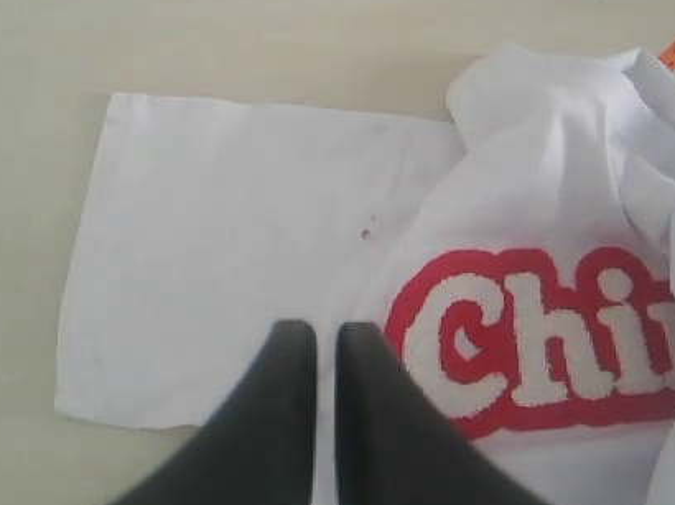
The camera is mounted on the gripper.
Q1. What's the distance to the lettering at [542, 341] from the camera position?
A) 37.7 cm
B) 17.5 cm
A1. A

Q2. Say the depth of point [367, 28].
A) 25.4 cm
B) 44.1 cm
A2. B

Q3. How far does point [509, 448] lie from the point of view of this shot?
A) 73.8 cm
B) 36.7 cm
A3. B

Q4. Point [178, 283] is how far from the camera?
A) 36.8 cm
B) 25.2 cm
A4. A

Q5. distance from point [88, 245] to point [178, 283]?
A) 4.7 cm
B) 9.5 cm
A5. A

